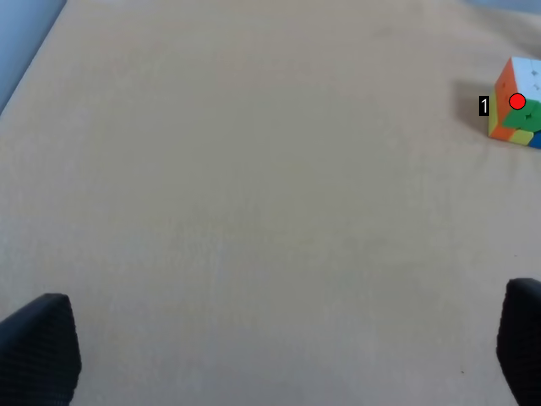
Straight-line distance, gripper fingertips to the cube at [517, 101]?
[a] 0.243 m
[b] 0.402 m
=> [b] 0.402 m
